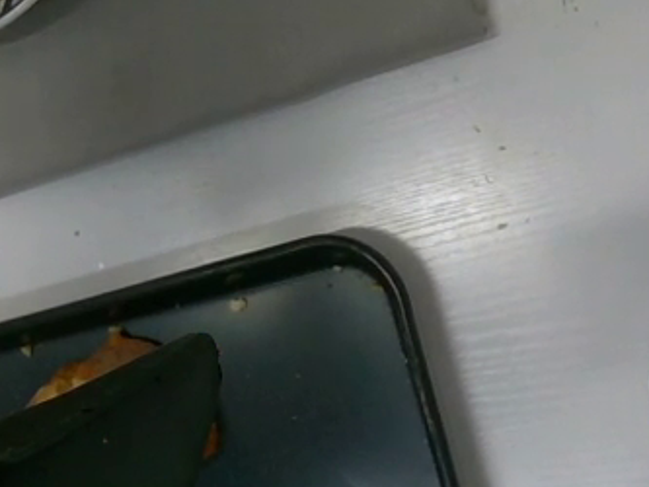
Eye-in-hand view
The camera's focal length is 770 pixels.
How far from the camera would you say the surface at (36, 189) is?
That's 42.7 centimetres.
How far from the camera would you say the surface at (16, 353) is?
That's 44.1 centimetres.
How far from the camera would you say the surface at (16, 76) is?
That's 41.2 centimetres.
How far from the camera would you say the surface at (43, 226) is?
That's 42.7 centimetres.
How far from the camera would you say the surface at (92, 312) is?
That's 40.5 centimetres.
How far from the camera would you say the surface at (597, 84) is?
That's 30.4 centimetres.
